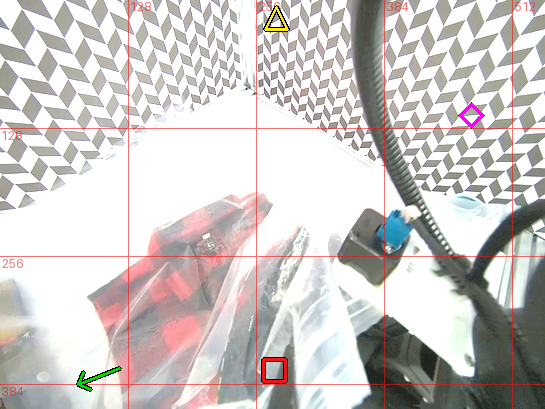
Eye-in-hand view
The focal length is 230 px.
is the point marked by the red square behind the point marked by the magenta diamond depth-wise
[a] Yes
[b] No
[b]
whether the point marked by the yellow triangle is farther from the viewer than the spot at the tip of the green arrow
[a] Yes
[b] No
[a]
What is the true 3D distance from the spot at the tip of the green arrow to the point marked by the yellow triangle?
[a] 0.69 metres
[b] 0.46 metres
[a]
